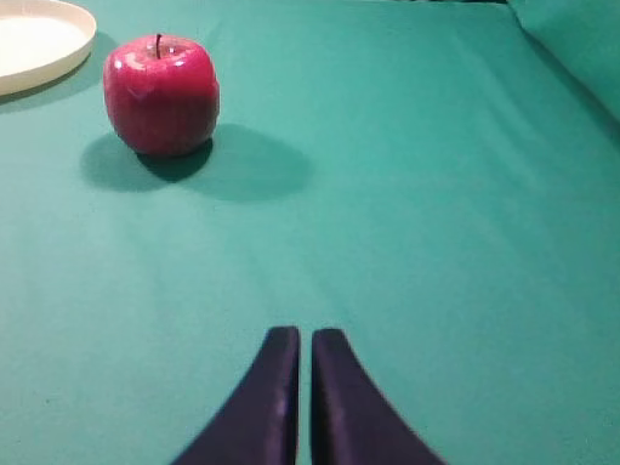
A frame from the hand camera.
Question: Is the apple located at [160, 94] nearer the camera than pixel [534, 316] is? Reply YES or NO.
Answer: NO

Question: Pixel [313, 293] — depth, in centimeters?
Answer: 31.9 centimeters

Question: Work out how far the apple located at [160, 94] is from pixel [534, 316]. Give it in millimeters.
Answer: 249 millimeters

